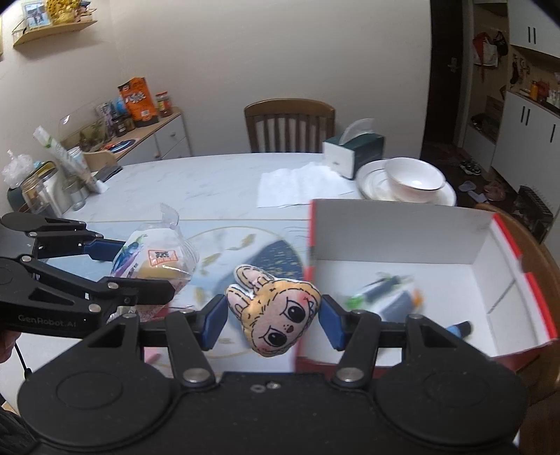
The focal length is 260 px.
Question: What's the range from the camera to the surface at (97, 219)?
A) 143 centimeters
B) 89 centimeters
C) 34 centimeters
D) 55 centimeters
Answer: D)

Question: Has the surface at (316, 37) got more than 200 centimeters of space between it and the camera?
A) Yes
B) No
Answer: B)

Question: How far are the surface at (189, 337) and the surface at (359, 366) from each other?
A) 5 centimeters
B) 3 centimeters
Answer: A)

